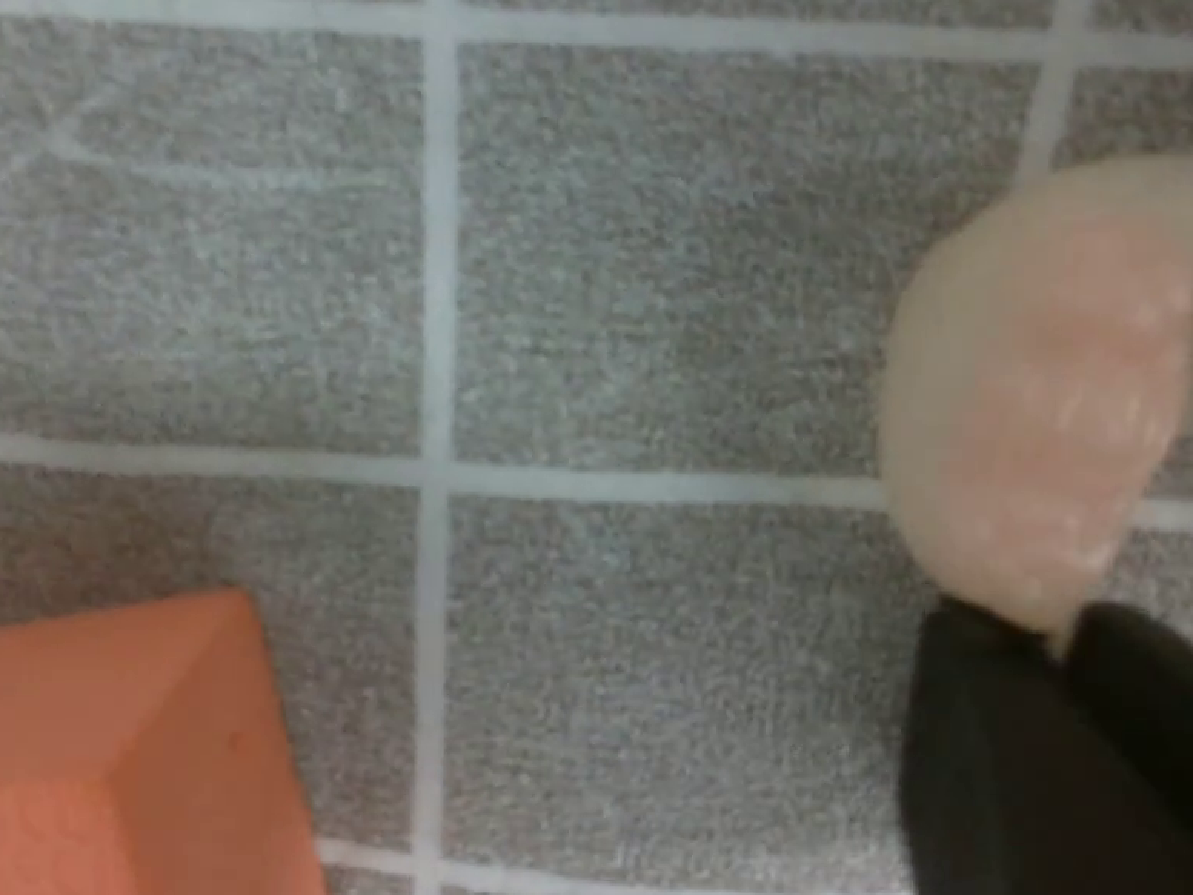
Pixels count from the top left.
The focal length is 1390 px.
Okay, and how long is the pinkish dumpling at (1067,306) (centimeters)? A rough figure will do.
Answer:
about 4 cm
